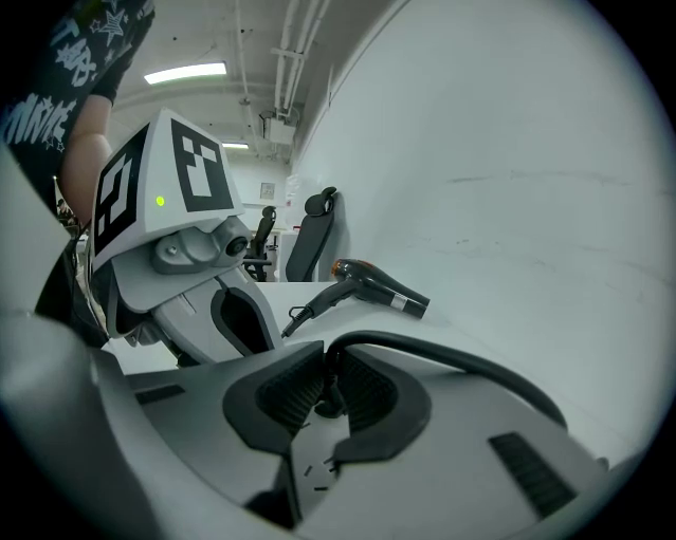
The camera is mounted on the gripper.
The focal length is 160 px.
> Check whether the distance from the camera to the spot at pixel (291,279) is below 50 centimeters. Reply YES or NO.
NO.
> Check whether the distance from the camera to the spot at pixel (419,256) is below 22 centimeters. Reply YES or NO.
NO.
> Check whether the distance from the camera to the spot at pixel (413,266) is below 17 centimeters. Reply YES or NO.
NO.
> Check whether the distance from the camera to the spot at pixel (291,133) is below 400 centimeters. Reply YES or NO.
YES.
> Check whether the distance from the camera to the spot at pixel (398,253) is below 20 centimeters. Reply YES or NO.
NO.
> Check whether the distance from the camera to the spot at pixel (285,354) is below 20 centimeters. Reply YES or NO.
YES.
